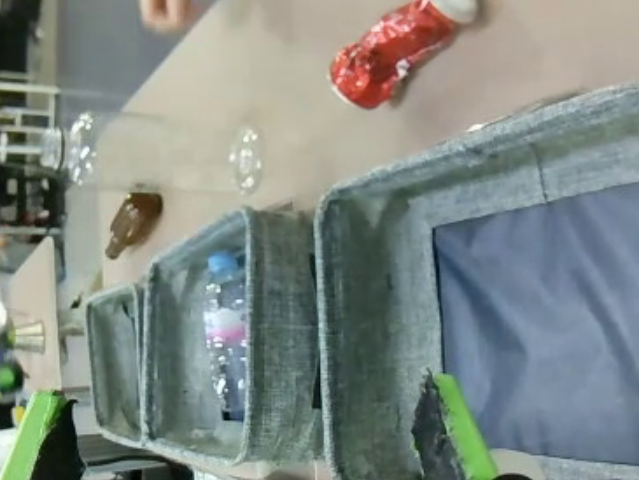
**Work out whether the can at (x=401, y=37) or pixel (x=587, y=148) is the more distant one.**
the can at (x=401, y=37)

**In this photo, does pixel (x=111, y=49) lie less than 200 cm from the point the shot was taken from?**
no

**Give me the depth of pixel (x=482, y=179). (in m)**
0.419 m

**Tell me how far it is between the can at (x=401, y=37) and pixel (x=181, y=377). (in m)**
0.486 m

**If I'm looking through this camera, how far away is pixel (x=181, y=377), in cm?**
74.2 cm

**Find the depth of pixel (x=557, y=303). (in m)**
0.377 m

